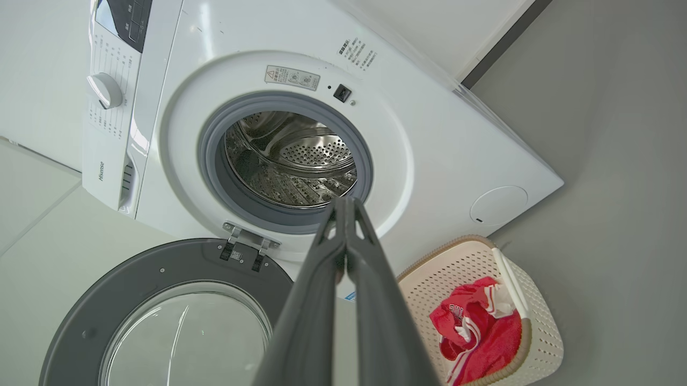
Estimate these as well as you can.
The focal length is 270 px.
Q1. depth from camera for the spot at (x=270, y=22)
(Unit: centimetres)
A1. About 35.2 centimetres.

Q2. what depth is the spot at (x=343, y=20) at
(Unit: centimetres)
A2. It's about 34.8 centimetres away.

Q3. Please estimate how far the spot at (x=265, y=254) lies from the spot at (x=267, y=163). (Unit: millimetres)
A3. They're about 412 millimetres apart.

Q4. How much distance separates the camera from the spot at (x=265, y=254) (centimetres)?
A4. Somewhere near 65.1 centimetres.

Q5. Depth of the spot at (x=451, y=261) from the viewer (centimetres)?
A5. Close to 57.9 centimetres.

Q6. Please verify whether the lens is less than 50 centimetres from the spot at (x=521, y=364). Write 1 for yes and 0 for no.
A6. 1

